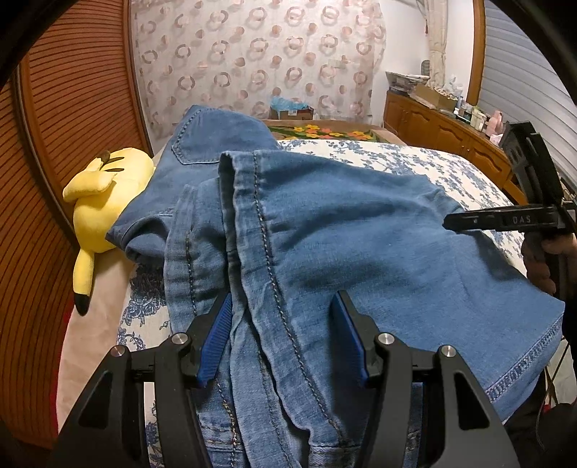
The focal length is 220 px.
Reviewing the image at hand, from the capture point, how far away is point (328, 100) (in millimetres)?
1716

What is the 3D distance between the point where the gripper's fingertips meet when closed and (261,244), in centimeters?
3.8

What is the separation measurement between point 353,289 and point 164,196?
0.16m

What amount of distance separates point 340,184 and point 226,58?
1.95 metres

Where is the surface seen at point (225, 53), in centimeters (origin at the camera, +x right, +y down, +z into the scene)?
(-47.5, -154.3, 130.0)

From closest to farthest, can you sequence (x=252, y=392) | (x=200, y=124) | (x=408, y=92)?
(x=252, y=392)
(x=200, y=124)
(x=408, y=92)

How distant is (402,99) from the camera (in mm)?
1499

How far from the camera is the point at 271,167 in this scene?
13.6cm

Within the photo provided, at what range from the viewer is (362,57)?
139.9 cm

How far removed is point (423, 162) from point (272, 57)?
1.77 m

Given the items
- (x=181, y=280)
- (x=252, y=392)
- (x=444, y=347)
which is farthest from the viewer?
(x=181, y=280)

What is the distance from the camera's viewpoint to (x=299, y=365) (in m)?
0.09

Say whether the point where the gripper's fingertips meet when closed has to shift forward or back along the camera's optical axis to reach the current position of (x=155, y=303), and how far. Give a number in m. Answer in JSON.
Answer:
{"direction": "forward", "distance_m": 0.024}

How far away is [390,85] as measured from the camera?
1.61 metres

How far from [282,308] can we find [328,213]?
0.205 ft

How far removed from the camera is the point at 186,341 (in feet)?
0.23

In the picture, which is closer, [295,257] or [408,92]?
[295,257]

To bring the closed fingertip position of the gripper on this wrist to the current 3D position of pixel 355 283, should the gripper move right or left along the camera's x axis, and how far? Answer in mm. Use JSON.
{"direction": "right", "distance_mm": 40}

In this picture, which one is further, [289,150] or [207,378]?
[289,150]

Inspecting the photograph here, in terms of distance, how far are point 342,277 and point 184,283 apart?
86 millimetres

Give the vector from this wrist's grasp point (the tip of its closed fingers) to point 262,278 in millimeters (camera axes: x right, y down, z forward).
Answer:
(-10, -17, -18)

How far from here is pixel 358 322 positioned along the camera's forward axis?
8.4 centimetres

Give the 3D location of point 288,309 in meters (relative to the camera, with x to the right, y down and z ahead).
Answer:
(0.002, 0.033, 0.107)

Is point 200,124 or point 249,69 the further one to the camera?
point 249,69

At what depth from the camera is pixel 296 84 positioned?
1.59 metres

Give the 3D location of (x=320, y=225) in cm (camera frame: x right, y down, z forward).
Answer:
(2.1, -1.0, 13.0)

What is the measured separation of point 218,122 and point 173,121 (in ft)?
6.22
